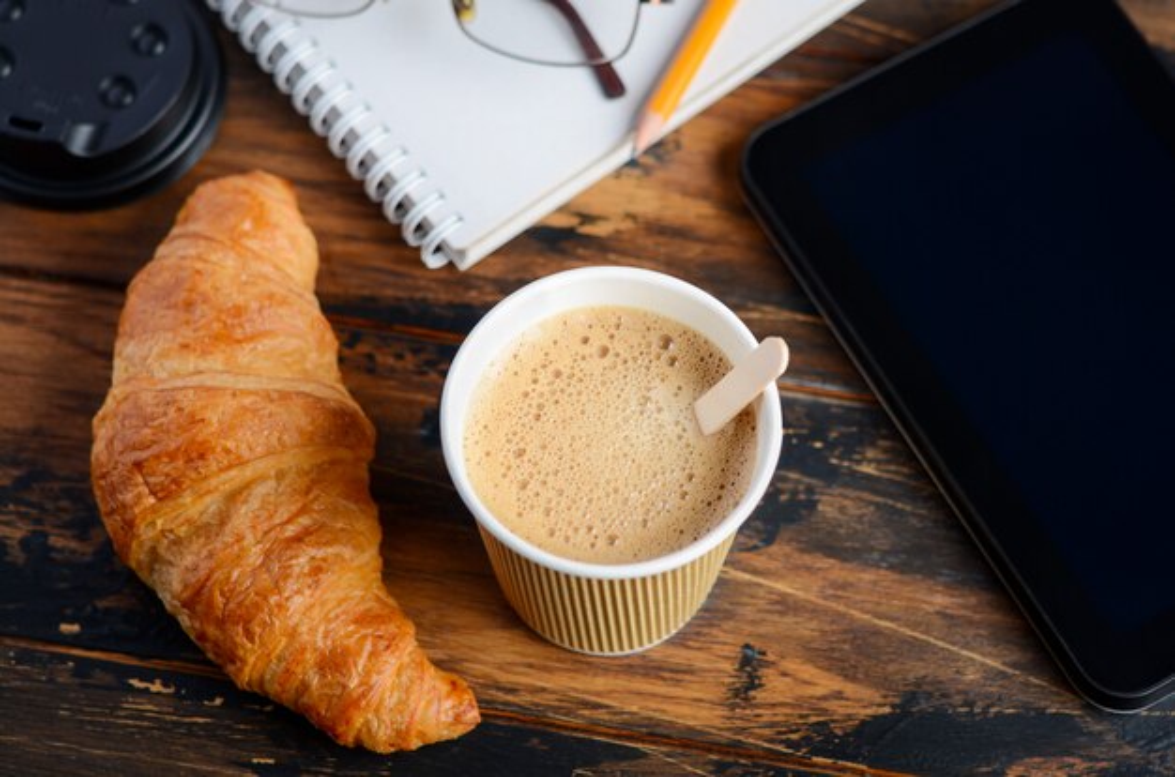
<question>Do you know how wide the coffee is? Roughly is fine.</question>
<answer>approx. 0.07 m</answer>
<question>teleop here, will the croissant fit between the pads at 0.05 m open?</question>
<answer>no</answer>
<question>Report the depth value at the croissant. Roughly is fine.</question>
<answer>approx. 0.55 m</answer>
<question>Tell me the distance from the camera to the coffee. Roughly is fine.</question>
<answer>approx. 0.53 m</answer>
